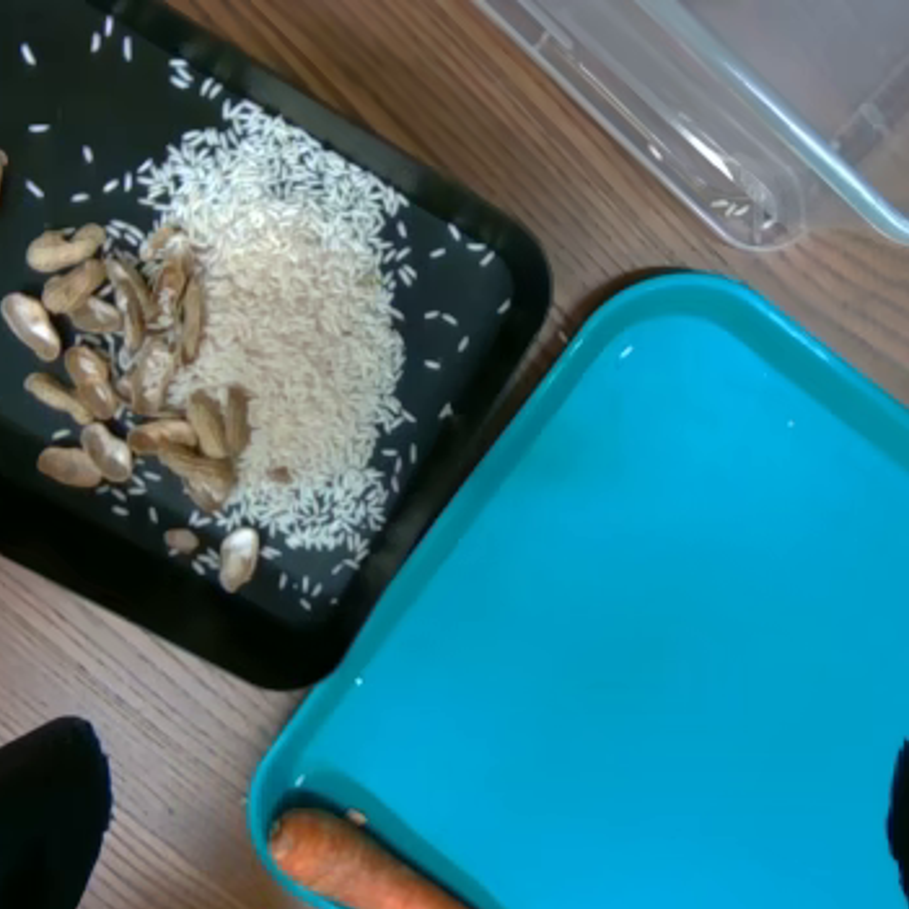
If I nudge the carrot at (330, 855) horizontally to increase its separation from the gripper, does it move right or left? left
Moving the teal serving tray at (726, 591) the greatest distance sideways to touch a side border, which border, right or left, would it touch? left
